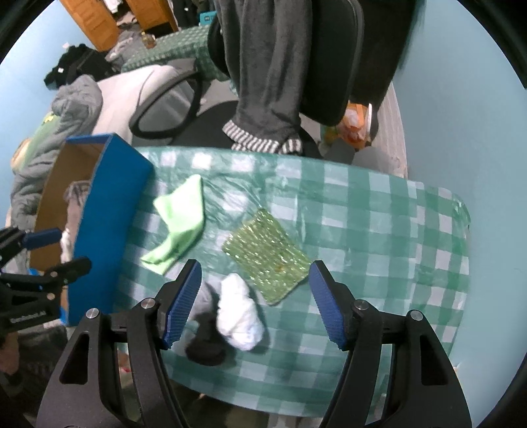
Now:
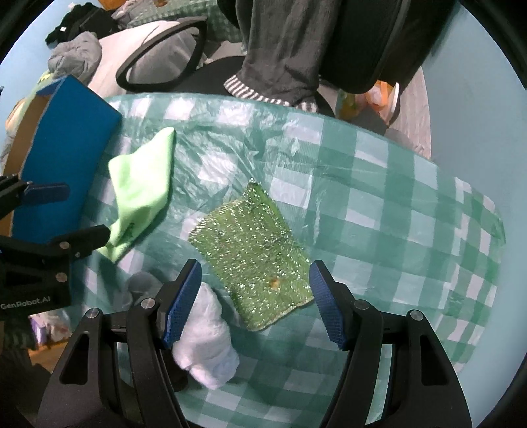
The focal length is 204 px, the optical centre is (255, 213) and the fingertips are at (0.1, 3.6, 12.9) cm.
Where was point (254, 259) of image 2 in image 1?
[266, 254]
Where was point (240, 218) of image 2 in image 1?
[255, 230]
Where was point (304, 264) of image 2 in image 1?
[298, 254]
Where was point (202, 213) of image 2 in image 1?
[229, 231]
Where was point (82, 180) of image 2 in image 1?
[126, 216]
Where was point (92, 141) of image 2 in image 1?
[133, 185]
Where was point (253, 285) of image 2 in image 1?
[268, 272]
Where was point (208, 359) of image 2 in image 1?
[241, 329]
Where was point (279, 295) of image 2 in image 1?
[285, 276]
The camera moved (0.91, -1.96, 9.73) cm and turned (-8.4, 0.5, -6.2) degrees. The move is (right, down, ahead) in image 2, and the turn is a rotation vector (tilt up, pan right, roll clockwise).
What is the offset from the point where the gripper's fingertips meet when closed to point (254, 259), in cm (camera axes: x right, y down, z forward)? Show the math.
In image 1: (266, 254)
Lens distortion: small
Without the rotation = (266, 254) rotated by (8.4, -0.5, 6.2) degrees = (261, 224)
Shift in y = 224 - 259 = -35 px
Pixels from centre = 224 - 213 = 11 px
Depth = (focal length * move down - pixels from centre * move ahead) / shift = (204 * (-1.96) - 11 * 9.73) / (-35) = (-399.84 - 107.03) / (-35) = -506.87 / (-35) = 14.5 cm
Right of the camera = (x - centre x) * depth / focal length = (254 - 255) * 14.5 / 204 = -0.1 cm
Down from the camera = (y - centre y) * depth / focal length = (259 - 213) * 14.5 / 204 = 3.3 cm
From the fingertips = (right, down, depth) - fingertips = (-0.1, 3.3, 14.5) - (0.1, 3.6, 12.9) = (-0.2, -0.3, 1.6) cm
Between the fingers? no
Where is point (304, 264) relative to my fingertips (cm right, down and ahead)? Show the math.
In image 1: (298, 254)
Lens distortion: small
Without the rotation = (298, 254) rotated by (8.4, -0.5, 6.2) degrees = (292, 228)
Shift in y = 228 - 264 = -36 px
Pixels from centre = 228 - 213 = 15 px
Depth = (focal length * move down - pixels from centre * move ahead) / shift = (204 * (-1.96) - 15 * 9.73) / (-36) = (-399.84 - 145.95) / (-36) = -545.79 / (-36) = 15.2 cm
Right of the camera ~ 3.8 cm
Down from the camera ~ 4.0 cm
From the fingertips = (right, down, depth) - fingertips = (3.8, 4.0, 15.2) - (0.1, 3.6, 12.9) = (3.7, 0.4, 2.3) cm
Between the fingers? no
